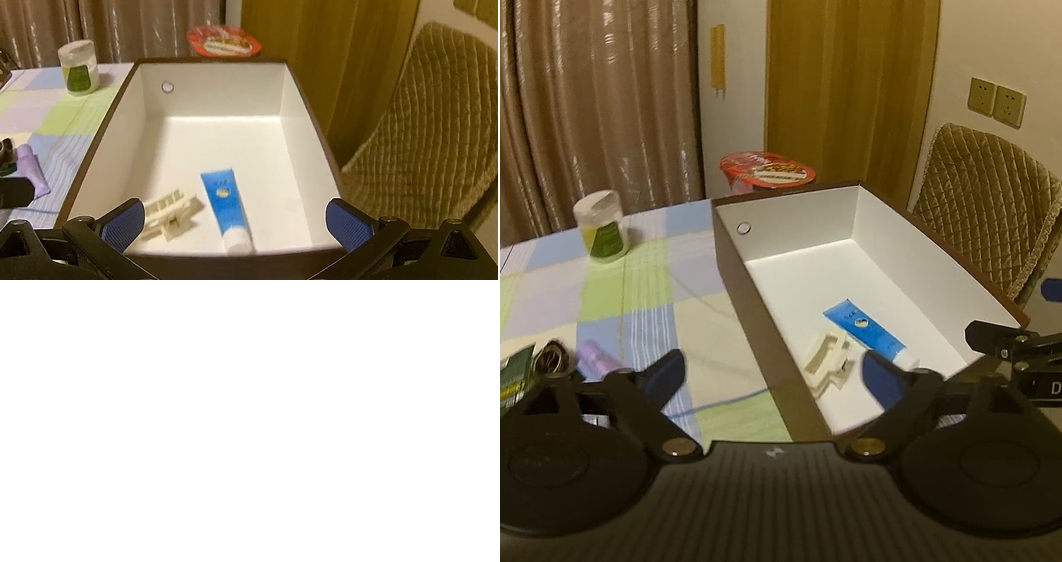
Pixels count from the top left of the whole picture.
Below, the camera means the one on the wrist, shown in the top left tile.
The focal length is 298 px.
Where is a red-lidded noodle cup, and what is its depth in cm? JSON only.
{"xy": [224, 41], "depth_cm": 57.9}
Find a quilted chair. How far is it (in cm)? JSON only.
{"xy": [444, 125], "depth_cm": 53.5}
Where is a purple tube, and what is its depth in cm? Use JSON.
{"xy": [32, 169], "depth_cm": 38.3}
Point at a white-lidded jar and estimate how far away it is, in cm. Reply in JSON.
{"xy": [78, 74], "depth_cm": 55.2}
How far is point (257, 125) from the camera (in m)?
0.510
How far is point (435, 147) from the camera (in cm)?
55.4
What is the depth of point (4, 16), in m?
1.293
